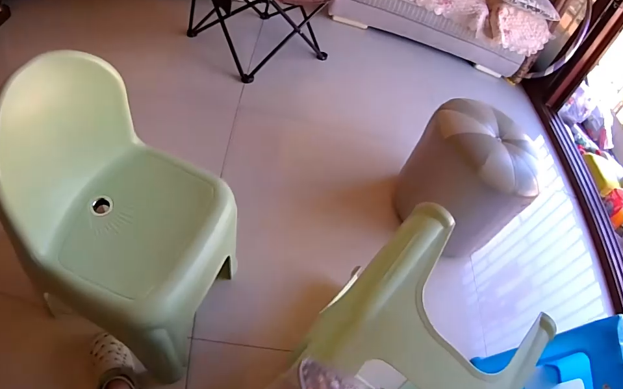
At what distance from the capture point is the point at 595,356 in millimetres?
587

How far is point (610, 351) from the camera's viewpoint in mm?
562

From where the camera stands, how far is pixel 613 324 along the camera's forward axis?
590 millimetres

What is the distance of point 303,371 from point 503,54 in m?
1.988

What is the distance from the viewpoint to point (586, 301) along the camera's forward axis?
2.215 m

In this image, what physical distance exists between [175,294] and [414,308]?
1.217 ft

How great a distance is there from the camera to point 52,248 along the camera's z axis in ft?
1.871

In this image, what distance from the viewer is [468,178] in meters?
0.897

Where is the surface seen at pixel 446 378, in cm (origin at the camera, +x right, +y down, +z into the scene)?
(19.4, 26.1, 50.3)

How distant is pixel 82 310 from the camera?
588mm

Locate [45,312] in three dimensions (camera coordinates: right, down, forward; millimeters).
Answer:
(-641, 257, 766)

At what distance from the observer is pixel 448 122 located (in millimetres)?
992

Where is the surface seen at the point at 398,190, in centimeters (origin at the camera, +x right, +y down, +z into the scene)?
(25.3, -1.4, 115.6)

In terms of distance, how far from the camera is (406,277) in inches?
23.24
